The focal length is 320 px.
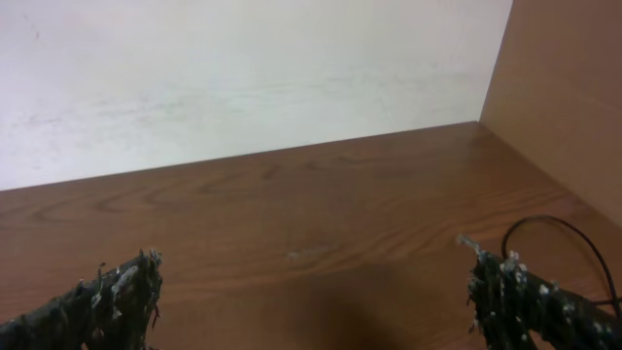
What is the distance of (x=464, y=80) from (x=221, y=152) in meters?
0.58

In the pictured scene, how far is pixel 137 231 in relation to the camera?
0.56 metres

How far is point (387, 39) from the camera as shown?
0.64 m

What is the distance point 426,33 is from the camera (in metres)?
0.65

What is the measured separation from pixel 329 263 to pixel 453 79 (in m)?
0.52

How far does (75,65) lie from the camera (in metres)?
0.55

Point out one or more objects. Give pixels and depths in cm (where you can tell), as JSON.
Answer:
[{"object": "white wall", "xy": [243, 67], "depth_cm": 61.2}, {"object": "thin black cord", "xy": [563, 223]}]

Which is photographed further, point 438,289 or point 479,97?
point 479,97

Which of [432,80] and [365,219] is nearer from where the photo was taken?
[365,219]

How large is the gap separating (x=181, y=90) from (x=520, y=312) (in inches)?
25.57

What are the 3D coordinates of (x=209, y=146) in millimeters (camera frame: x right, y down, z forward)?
(-218, -60, 696)

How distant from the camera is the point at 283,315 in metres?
0.43

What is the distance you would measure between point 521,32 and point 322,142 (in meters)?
0.47

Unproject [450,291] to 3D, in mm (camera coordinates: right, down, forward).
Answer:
(201, 166, 441)

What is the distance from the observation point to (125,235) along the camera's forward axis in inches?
21.82

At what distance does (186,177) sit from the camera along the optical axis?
68.1 centimetres

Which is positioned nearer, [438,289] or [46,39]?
[438,289]

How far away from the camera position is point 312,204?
23.47 inches
